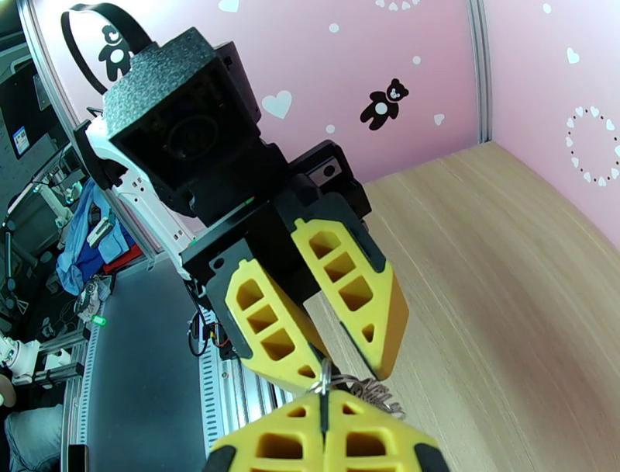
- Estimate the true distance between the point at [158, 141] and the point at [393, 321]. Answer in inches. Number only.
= 4.0
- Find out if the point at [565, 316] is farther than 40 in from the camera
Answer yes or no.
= No.
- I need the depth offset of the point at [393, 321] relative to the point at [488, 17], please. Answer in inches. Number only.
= -18.8
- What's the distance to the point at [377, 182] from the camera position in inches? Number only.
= 30.9
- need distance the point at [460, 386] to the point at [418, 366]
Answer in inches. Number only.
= 2.9
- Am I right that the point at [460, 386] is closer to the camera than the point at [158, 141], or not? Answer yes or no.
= No.
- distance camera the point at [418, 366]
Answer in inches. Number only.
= 17.5
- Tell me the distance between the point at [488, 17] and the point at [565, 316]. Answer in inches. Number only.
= 28.8
